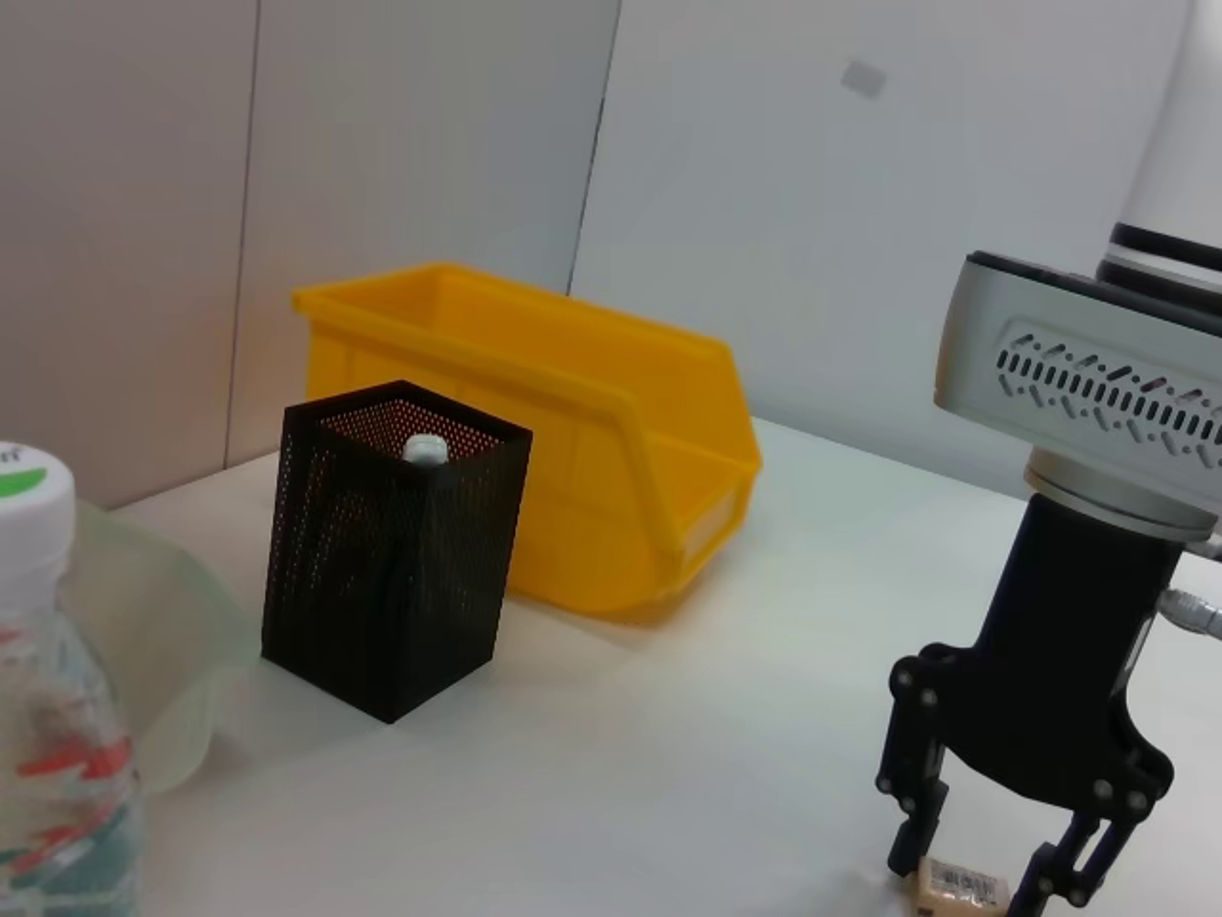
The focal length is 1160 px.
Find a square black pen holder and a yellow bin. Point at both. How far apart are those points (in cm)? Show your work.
Square black pen holder: pixel (390, 545), depth ≈ 43.4 cm
Yellow bin: pixel (575, 430), depth ≈ 52.7 cm
Offset across the image ≈ 8.1 cm
Depth offset = 52.7 - 43.4 = 9.3 cm
Distance = sqrt(offset across the image^2 + depth offset^2) = sqrt(8.1^2 + 9.3^2) = 12.3 cm
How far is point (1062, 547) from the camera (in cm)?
32.9
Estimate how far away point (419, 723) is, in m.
0.462
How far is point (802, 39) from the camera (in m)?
0.871
